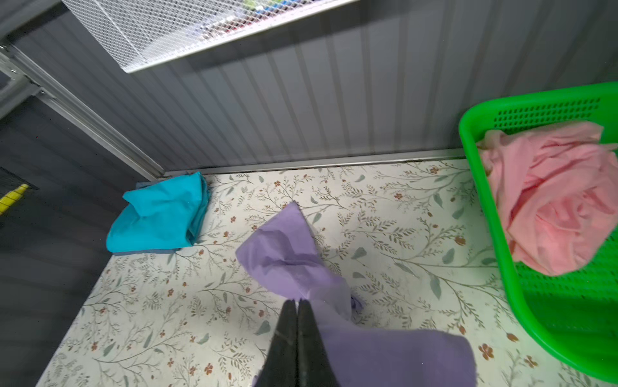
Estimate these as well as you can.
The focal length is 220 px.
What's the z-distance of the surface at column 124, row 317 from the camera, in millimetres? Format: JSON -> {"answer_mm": 524}
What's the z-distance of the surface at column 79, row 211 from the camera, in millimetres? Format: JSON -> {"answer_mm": 625}
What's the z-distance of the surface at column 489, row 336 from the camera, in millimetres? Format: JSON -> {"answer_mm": 305}
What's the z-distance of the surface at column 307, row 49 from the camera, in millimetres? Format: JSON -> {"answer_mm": 382}
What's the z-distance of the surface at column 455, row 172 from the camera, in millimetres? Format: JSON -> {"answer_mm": 443}
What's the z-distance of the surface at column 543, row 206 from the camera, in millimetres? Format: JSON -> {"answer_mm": 304}
